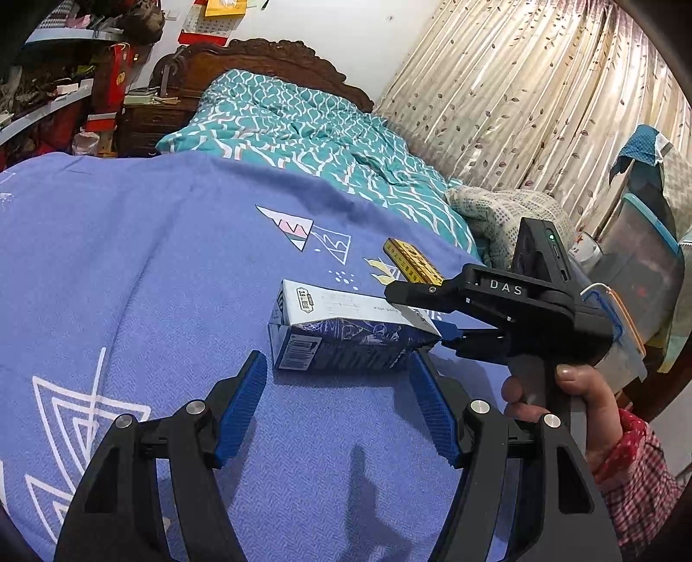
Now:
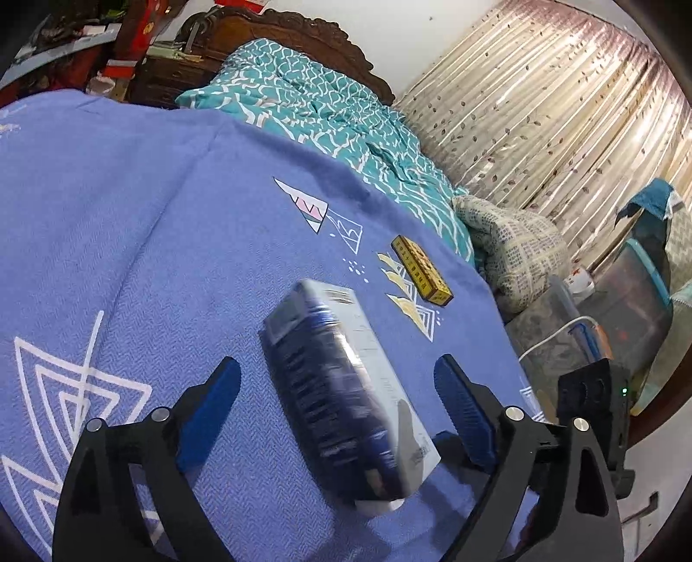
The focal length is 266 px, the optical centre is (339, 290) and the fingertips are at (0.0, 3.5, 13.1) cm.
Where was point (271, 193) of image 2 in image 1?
[255, 221]
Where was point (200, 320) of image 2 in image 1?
[192, 349]
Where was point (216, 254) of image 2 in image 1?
[204, 288]
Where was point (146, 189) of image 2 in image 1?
[136, 239]
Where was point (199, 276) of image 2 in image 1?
[189, 311]
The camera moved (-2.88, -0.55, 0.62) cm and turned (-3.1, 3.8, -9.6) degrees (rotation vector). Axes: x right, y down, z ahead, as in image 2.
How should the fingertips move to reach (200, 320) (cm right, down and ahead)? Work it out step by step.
Same point in image 1: (192, 349)
Lens distortion: too large to triangulate
Estimated depth ≈ 14.0 cm
Right of the camera ≈ -8.2 cm
Down from the camera ≈ 1.8 cm
From the fingertips = (right, down, depth) − fingertips = (-8.2, 1.8, 14.0) − (0.0, 3.5, 13.1) = (-8.2, -1.7, 0.9) cm
Between the fingers? no
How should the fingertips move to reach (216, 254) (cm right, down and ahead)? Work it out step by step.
Same point in image 1: (204, 288)
Lens distortion: too large to triangulate
Estimated depth ≈ 18.0 cm
Right of the camera ≈ -9.1 cm
Down from the camera ≈ -2.6 cm
From the fingertips = (right, down, depth) − fingertips = (-9.1, -2.6, 18.0) − (0.0, 3.5, 13.1) = (-9.1, -6.1, 4.9) cm
Between the fingers? no
